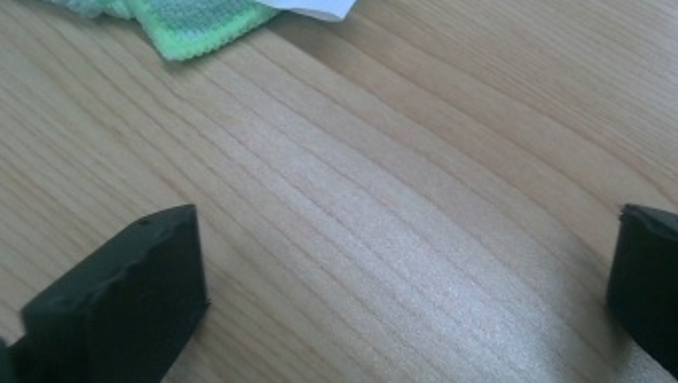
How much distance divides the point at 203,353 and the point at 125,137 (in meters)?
0.062

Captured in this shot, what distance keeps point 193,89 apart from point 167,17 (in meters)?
0.023

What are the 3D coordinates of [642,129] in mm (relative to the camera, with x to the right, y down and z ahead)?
(82, -17, 112)

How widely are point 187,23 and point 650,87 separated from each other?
134 mm

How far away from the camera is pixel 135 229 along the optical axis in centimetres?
7.2

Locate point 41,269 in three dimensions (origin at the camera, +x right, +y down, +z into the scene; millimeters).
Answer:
(-69, 18, 106)

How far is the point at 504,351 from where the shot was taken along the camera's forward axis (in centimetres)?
9.1

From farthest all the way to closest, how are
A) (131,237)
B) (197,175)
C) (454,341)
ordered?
1. (197,175)
2. (454,341)
3. (131,237)

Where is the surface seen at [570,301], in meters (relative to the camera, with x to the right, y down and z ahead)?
(0.052, 0.025, 0.095)

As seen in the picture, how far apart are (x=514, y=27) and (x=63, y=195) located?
13.4 centimetres

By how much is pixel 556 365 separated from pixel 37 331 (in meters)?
0.092

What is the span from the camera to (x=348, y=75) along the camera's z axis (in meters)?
0.125

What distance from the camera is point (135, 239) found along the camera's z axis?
2.72 inches

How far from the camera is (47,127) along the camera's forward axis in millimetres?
123

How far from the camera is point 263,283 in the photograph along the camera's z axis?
101mm

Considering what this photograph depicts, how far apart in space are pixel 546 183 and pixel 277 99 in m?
0.075

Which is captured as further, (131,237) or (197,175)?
(197,175)

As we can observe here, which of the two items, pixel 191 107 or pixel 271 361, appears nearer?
pixel 271 361

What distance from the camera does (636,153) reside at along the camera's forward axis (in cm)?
10.9

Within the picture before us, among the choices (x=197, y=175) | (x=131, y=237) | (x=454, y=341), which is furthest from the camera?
(x=197, y=175)

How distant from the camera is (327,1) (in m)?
0.119

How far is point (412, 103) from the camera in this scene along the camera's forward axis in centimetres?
12.0
